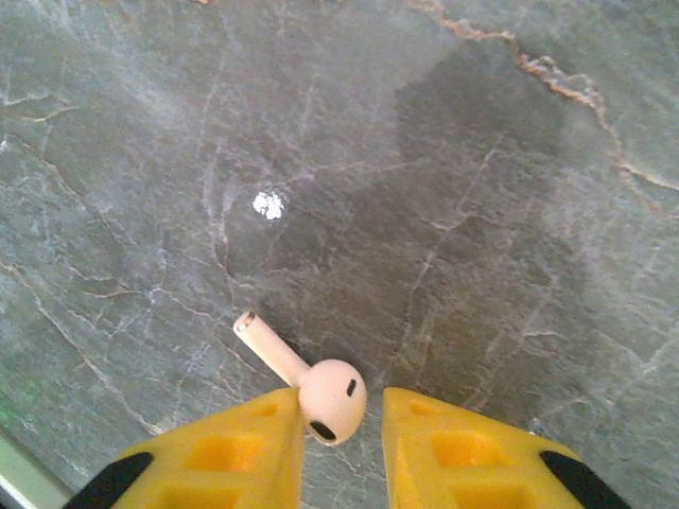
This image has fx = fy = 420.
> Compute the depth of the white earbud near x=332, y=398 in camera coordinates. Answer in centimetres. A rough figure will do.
Roughly 8cm.
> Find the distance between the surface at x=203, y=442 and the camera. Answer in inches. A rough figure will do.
Roughly 3in.
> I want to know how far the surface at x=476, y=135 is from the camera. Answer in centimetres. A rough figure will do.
Roughly 7cm.
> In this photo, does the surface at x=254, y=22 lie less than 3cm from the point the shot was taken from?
No.
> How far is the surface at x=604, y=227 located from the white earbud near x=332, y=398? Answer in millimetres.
Roughly 59mm.
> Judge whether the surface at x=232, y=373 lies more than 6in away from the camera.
No.
